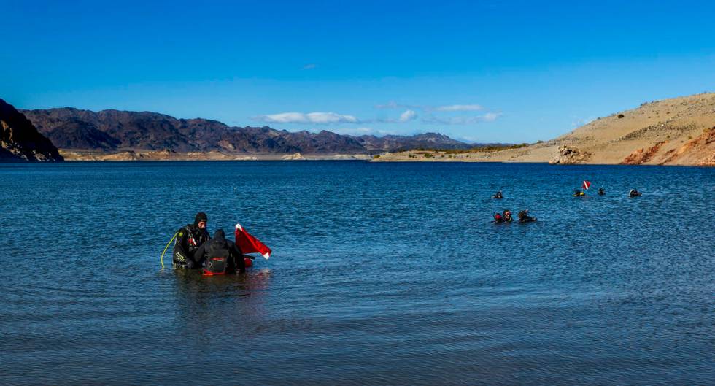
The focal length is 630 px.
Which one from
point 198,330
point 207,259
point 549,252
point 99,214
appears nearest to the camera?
point 198,330

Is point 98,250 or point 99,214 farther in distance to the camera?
point 99,214

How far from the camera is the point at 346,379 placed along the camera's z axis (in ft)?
27.8

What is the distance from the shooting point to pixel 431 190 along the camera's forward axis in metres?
64.1

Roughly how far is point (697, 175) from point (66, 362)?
8445 cm

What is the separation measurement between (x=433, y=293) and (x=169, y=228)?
779 inches

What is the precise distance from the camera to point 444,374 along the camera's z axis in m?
8.59

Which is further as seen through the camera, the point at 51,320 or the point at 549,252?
the point at 549,252

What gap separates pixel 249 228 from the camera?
29906 mm

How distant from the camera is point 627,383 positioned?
27.1 feet

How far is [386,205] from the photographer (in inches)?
1734

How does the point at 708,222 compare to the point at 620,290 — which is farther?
the point at 708,222

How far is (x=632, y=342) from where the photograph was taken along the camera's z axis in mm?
10039

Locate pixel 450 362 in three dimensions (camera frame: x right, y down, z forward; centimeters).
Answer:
(134, 244, 909)

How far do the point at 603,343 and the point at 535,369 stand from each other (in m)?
1.89

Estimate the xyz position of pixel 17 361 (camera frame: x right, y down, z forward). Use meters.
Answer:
(-5.01, 2.48, 9.30)

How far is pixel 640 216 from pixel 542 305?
23997mm

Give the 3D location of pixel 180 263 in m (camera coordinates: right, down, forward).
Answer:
(-5.03, 1.99, 17.95)

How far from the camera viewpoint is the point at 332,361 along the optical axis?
9.20 metres

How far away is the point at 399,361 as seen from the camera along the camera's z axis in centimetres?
916

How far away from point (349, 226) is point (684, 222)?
15867mm

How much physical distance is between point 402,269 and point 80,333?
29.8ft

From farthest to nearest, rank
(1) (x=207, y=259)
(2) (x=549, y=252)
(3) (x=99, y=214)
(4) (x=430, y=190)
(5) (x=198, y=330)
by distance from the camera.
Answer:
(4) (x=430, y=190) > (3) (x=99, y=214) > (2) (x=549, y=252) > (1) (x=207, y=259) > (5) (x=198, y=330)
